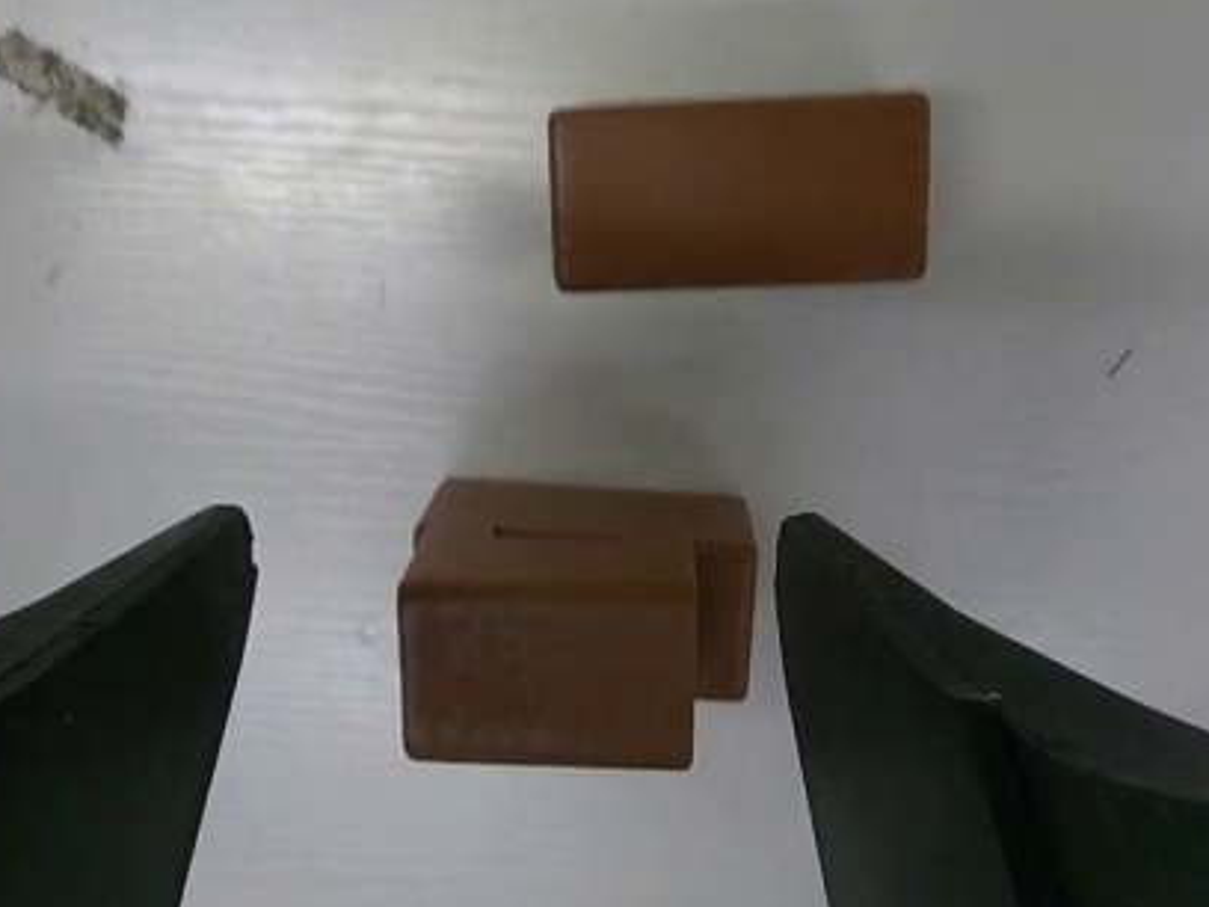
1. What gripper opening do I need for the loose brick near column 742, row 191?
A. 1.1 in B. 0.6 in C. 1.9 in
A.
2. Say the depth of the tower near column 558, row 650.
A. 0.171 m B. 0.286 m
A.
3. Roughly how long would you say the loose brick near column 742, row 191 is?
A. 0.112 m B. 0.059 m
B.
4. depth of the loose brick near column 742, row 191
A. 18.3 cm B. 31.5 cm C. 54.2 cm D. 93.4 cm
A.
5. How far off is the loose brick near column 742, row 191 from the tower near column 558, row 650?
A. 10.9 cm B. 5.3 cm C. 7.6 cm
C.
